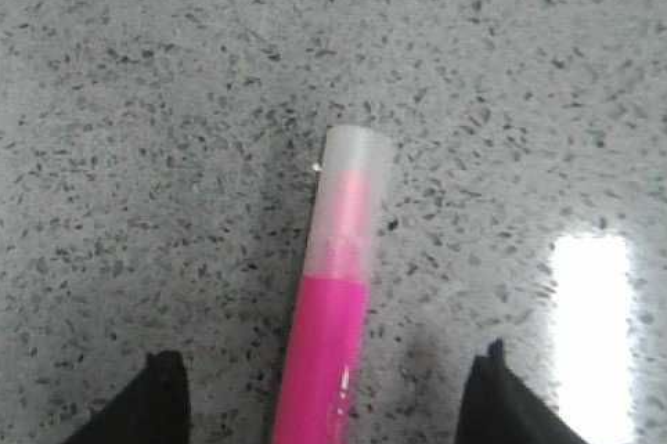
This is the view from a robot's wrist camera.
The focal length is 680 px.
How far would my fingertips travel in a straight line to get to the pen at [330, 320]? [centimeters] Answer in JSON. -> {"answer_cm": 3.3}
